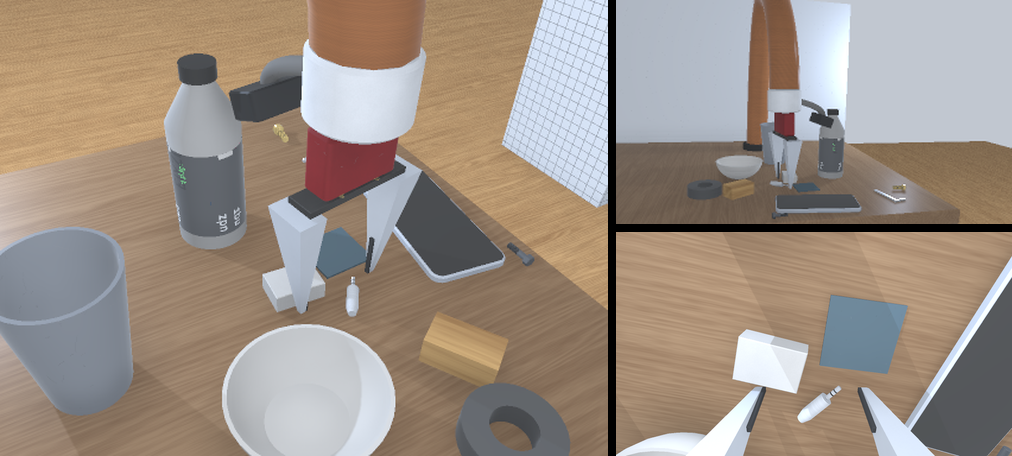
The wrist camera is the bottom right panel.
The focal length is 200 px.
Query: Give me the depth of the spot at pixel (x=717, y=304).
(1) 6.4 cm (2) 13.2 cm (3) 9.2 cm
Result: 2
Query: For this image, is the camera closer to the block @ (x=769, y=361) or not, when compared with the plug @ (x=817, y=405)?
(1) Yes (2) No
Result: 1
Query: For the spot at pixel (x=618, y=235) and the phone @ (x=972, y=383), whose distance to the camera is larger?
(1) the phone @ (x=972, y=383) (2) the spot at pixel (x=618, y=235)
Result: 1
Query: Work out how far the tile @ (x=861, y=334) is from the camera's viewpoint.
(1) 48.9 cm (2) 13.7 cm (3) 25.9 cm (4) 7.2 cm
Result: 2
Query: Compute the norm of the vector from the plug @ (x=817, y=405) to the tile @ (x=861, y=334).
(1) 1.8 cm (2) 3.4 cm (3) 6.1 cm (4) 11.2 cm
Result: 3
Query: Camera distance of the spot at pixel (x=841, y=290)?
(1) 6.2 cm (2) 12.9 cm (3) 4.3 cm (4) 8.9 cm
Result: 2
